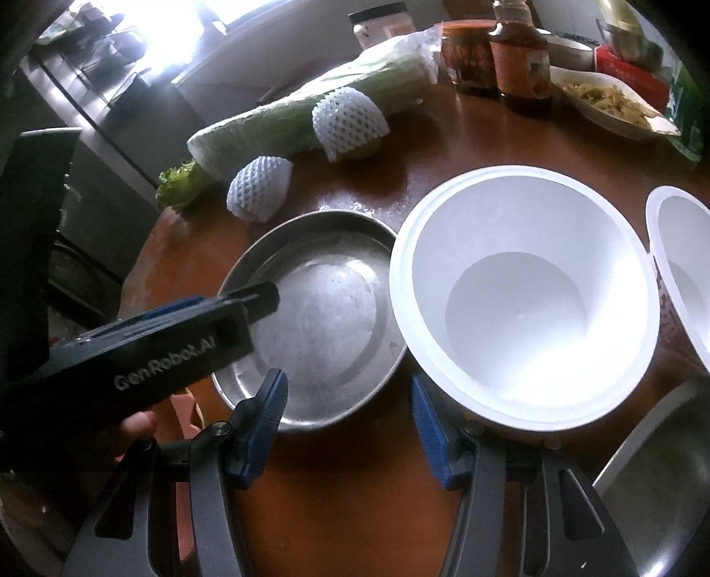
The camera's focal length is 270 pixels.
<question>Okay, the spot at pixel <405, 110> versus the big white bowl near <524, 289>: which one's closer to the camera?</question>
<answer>The big white bowl near <524, 289></answer>
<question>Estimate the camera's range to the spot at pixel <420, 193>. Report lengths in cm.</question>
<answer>18.4 cm</answer>
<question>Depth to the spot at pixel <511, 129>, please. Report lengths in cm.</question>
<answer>18.3 cm</answer>
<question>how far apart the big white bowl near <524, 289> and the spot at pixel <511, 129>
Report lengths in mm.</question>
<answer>175 mm</answer>
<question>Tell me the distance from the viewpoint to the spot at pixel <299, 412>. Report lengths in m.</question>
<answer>0.144 m</answer>
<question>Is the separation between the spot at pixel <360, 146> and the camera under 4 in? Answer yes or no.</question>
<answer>No</answer>
